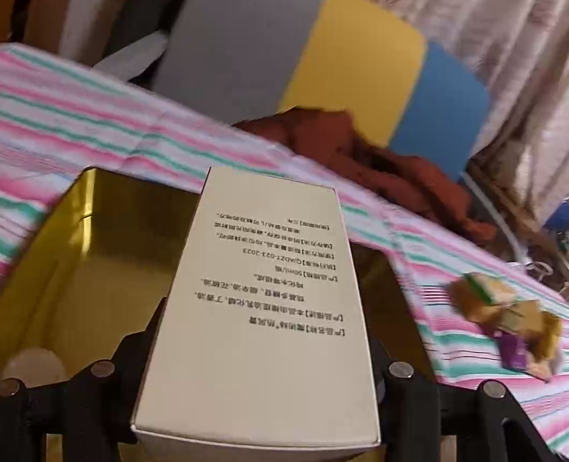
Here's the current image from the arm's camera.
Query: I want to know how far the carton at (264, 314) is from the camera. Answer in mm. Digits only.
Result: 83
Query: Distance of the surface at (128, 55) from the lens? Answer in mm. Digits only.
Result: 585
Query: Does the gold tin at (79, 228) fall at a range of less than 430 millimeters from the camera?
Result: Yes.
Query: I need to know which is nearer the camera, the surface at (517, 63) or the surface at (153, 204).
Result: surface at (153, 204)
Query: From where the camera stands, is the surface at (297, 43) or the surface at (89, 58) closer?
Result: surface at (297, 43)
